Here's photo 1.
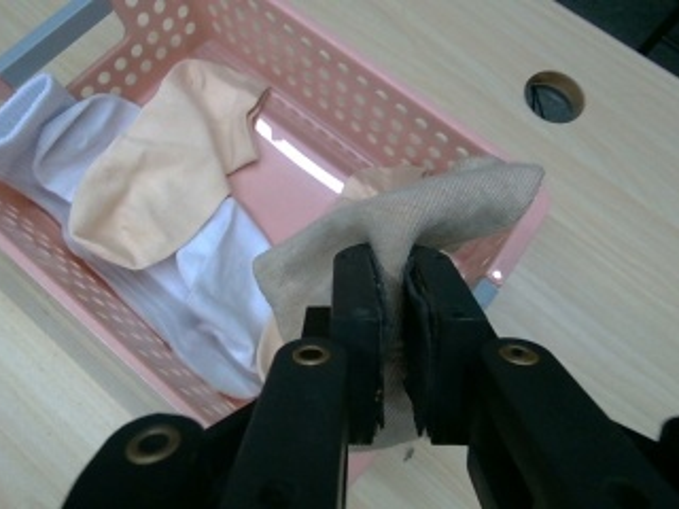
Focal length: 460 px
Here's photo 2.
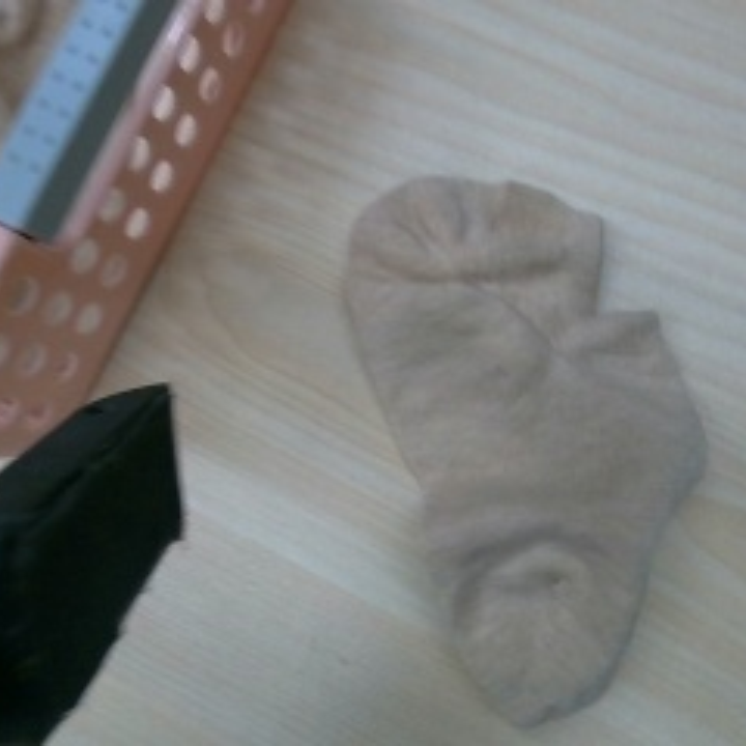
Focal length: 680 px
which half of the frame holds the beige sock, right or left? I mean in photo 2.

right

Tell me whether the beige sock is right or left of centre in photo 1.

left

